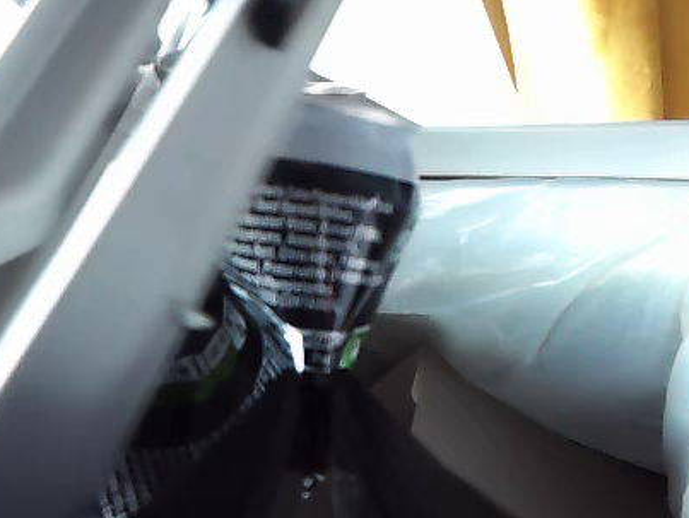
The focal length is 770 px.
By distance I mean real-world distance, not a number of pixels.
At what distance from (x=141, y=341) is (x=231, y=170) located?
25mm

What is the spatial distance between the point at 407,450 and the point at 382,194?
0.04 meters

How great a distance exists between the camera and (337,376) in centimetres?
12.4

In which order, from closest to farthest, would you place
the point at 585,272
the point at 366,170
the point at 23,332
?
the point at 23,332 → the point at 366,170 → the point at 585,272

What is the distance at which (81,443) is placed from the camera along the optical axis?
0.08m

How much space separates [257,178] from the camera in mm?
107

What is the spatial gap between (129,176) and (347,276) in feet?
0.15

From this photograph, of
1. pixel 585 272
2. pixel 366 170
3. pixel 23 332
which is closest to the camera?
pixel 23 332

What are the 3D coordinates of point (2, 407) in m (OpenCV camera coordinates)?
(-0.032, 0.014, 0.070)

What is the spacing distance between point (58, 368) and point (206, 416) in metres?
0.06

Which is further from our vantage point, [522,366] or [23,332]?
[522,366]

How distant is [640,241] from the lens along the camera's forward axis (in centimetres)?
27.3

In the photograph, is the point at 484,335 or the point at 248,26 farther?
the point at 484,335

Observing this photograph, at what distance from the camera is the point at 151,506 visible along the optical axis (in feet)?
0.29

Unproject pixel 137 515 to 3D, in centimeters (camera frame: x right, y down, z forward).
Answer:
(-2.3, 2.8, 8.5)

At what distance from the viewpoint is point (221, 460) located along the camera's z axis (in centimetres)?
9.8

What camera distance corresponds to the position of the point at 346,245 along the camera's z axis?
0.384ft

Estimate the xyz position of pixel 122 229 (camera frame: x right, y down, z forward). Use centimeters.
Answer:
(-2.4, -0.3, 8.1)

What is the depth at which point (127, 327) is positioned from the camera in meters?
0.09

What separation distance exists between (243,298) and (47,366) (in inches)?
1.80

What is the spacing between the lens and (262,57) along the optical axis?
3.93 inches

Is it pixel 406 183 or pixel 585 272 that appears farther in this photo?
pixel 585 272
